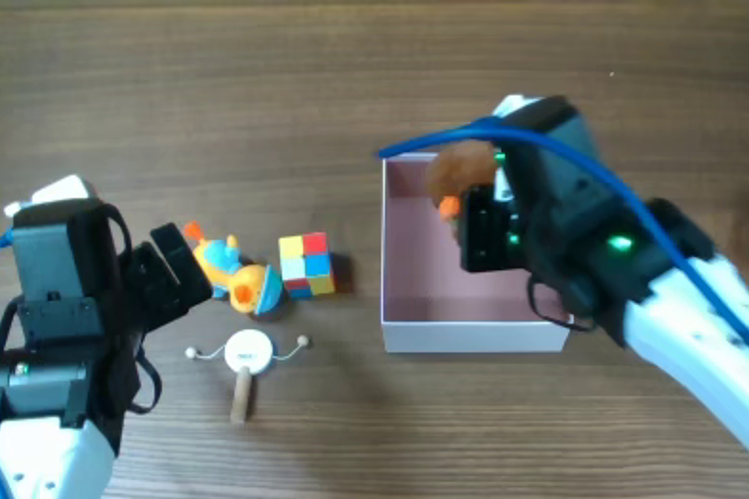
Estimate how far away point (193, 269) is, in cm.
70.7
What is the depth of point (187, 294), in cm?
71.3
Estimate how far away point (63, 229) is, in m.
0.537
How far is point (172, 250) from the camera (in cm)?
70.4
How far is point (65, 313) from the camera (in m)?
0.556
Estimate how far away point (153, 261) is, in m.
0.678
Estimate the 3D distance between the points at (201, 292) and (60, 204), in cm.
15.1
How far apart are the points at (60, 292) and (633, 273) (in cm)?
35.6
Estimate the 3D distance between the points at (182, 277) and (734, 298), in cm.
43.5
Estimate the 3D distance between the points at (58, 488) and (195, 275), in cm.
26.9
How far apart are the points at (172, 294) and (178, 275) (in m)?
0.023
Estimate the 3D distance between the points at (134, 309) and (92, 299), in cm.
8.7
